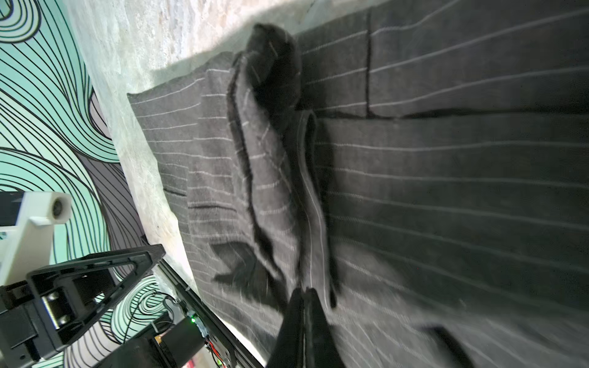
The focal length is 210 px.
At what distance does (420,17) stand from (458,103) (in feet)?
0.09

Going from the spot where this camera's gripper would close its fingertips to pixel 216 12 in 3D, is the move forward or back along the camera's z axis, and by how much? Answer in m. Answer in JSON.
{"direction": "forward", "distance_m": 0.044}

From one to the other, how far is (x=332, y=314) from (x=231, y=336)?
305mm

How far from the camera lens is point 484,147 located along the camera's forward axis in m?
0.06

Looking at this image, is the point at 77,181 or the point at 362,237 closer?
the point at 362,237

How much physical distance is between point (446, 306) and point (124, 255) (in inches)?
10.60

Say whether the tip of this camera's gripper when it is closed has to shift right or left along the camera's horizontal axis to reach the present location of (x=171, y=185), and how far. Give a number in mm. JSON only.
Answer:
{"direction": "left", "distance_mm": 138}

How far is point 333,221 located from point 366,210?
0.02 meters

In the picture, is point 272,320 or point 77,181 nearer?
point 272,320

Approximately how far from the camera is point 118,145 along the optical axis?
0.41m

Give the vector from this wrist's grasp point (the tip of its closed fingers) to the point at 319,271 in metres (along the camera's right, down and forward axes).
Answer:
(0.010, -0.006, 0.015)

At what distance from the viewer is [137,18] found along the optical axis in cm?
20.8

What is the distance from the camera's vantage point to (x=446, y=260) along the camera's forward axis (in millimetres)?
76

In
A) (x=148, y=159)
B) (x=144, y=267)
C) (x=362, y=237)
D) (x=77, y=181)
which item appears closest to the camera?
(x=362, y=237)

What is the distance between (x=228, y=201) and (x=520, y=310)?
142mm

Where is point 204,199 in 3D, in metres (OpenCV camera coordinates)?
(-0.077, 0.013, 0.162)

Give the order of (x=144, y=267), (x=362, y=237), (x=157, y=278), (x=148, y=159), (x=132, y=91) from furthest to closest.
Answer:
(x=157, y=278)
(x=148, y=159)
(x=132, y=91)
(x=144, y=267)
(x=362, y=237)

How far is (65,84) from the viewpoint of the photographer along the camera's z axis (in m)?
0.41

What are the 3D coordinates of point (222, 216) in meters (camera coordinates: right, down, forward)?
(-0.058, 0.024, 0.152)

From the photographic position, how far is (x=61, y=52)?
39.4 centimetres

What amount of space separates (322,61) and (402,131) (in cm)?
4.2

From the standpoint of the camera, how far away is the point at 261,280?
0.14 m

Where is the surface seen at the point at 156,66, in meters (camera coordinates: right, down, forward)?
(-0.152, -0.112, 0.215)

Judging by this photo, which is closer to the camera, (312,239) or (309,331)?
(309,331)

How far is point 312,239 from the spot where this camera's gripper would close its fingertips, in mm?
27

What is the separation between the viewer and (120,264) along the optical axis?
0.20m

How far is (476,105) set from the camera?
0.202 ft
